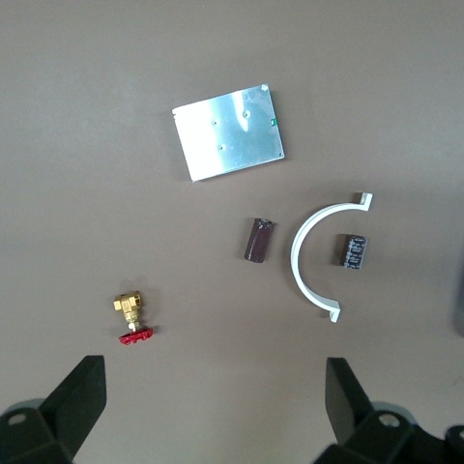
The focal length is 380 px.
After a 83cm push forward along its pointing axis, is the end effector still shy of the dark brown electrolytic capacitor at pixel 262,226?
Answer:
no
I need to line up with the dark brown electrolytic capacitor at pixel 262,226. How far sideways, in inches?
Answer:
right 1.7
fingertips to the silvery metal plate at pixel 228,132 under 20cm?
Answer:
no
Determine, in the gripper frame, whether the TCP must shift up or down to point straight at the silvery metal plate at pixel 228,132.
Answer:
up
